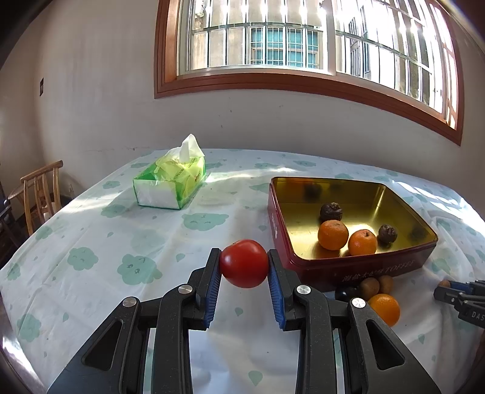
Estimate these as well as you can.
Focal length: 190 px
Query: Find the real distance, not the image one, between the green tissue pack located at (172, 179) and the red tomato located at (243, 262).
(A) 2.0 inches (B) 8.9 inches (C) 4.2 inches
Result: B
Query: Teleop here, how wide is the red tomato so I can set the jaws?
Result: 1.1 inches.
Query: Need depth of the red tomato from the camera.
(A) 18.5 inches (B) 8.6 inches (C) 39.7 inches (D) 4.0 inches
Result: D
